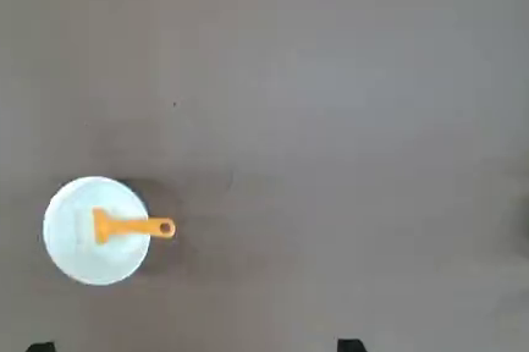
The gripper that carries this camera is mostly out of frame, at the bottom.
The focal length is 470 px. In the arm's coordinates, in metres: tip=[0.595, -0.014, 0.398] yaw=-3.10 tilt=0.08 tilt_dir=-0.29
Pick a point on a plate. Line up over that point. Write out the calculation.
Plate: pixel (86, 237)
Going straight down, the gripper lands at: (246, 194)
Gap right in the picture ≈ -0.187 m
Gap up in the picture ≈ -0.049 m
Picture right, in the arm's axes = (cos(yaw), sin(yaw)) = (cos(-3.10), sin(-3.10)) = (-0.999, -0.042)
Picture up, in the arm's axes = (-sin(yaw), cos(yaw)) = (0.042, -0.999)
Move = gap right × picture right + gap up × picture up = -0.187 × (-0.999, -0.042) + (-0.049) × (0.042, -0.999) = (0.185, 0.057) m
Goal = tip + move = (0.595, -0.014) + (0.185, 0.057) = (0.780, 0.043) m
Length of the move = √(0.185² + 0.057²) = 0.194 m
Already lined up (within 0.02 m)? 0.194 ≥ 0.02, so no
